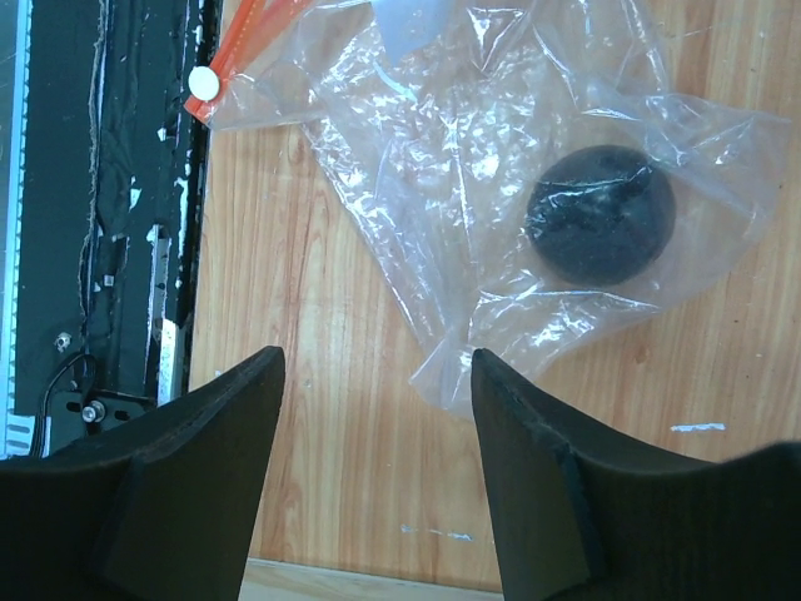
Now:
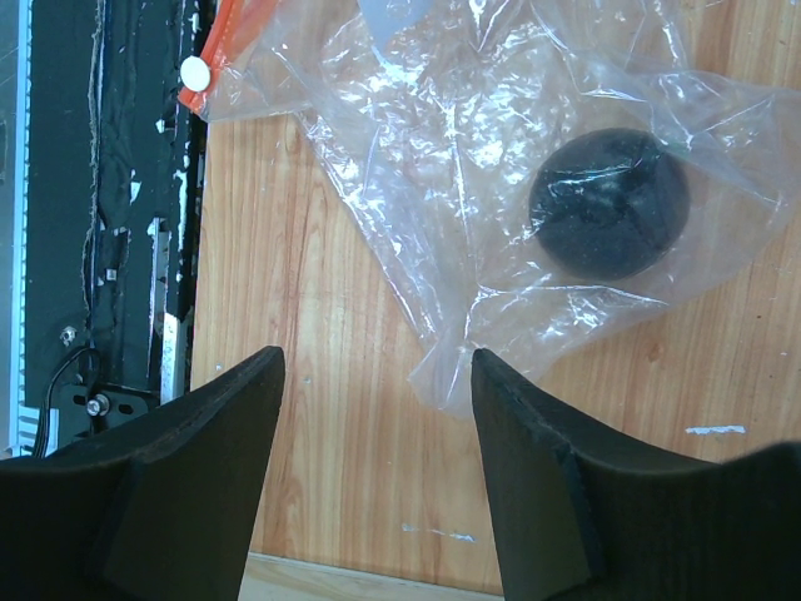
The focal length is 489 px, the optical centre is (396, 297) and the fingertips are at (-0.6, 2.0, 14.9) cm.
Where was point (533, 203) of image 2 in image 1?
[533, 213]
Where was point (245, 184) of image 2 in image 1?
[247, 193]
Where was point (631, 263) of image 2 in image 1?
[624, 270]
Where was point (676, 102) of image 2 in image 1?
[663, 121]
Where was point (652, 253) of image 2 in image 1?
[645, 260]
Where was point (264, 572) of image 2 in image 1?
[264, 576]
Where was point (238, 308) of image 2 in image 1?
[238, 315]
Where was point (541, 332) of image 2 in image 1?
[536, 336]
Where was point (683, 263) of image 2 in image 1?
[669, 270]
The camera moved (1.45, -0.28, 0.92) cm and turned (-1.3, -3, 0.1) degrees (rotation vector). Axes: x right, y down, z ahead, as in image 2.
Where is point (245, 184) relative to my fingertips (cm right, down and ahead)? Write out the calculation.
Match in image 1: (247, 193)
Lens distortion: small
Corrected for the turn = (247, 193) rotated by (1.3, 3, -0.1) degrees = (274, 183)
Shift in x = 274 − 245 = 29 px
Pixels from centre = 274 − 396 = -122 px
Depth = (focal length × move right − pixels from centre × move ahead) / shift = (489 × 1.45 − (-122) × 0.92) / 29 = (709.05 − (-112.24)) / 29 = 821.29 / 29 = 28.3 cm
Right of the camera = (x − centre x) × depth / focal length = (245 − 396) × 28.3 / 489 = -8.7 cm
Down from the camera = (y − centre y) × depth / focal length = (184 − 297) × 28.3 / 489 = -6.5 cm
From the fingertips = (right, down, depth) − fingertips = (-8.7, -6.5, 28.3) − (-0.6, 2.0, 14.9) = (-8.1, -8.5, 13.4) cm
Is that point where the fingertips would close? no
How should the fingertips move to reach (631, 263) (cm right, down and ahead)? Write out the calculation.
Match in image 1: (624, 270)
Lens distortion: small
Corrected for the turn = (624, 270) rotated by (1.3, 3, -0.1) degrees = (656, 258)
Shift in x = 656 − 631 = 25 px
Pixels from centre = 656 − 396 = 260 px
Depth = (focal length × move right − pixels from centre × move ahead) / shift = (489 × 1.45 − 260 × 0.92) / 25 = (709.05 − 239.2) / 25 = 469.85 / 25 = 18.8 cm
Right of the camera = (x − centre x) × depth / focal length = (631 − 396) × 18.8 / 489 = 9.0 cm
Down from the camera = (y − centre y) × depth / focal length = (263 − 297) × 18.8 / 489 = -1.3 cm
From the fingertips = (right, down, depth) − fingertips = (9.0, -1.3, 18.8) − (-0.6, 2.0, 14.9) = (9.6, -3.3, 3.9) cm
Is that point where the fingertips would close? no
